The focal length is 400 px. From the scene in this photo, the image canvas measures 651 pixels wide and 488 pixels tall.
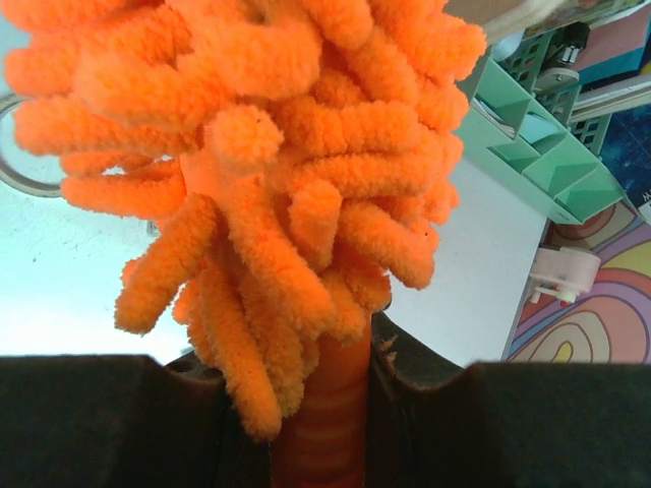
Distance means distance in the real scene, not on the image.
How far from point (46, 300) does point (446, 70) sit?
1.337 feet

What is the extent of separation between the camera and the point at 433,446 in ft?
0.166

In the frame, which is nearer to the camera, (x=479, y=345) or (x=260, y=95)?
(x=260, y=95)

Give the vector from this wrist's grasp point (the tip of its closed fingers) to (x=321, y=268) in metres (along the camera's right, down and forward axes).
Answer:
(0.001, -0.013, -0.070)

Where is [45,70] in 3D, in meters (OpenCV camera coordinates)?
(-0.047, -0.030, 0.068)

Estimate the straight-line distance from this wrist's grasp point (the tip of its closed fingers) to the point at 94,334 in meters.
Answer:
0.329

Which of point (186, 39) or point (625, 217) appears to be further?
point (625, 217)

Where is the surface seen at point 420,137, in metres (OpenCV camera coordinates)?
(0.019, -0.022, 0.080)

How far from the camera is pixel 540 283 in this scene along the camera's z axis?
25.83 inches

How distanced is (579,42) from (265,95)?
53.7cm

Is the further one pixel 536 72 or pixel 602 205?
pixel 602 205

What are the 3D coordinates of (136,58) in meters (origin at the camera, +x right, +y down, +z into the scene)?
(-0.030, -0.030, 0.064)

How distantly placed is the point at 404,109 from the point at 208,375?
0.195 feet

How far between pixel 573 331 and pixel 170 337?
0.594 metres

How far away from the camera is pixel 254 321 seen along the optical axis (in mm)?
79

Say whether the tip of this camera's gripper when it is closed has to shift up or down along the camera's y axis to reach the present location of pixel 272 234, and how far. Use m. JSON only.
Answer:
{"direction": "up", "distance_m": 0.020}

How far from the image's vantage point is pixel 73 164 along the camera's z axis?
8.1 cm

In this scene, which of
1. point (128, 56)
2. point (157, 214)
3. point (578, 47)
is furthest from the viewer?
point (578, 47)

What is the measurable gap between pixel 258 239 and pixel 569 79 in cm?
53.1

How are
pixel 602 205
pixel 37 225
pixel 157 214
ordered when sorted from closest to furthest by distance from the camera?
pixel 157 214
pixel 37 225
pixel 602 205

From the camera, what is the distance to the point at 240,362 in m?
0.074

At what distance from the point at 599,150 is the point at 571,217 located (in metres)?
0.107

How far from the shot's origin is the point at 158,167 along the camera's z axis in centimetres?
8.5

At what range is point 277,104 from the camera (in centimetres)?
7.2

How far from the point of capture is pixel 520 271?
64.3 cm

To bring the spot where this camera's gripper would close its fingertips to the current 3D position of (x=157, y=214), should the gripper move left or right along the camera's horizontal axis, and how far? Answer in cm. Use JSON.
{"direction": "left", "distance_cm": 3.3}

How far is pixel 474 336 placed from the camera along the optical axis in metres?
0.608
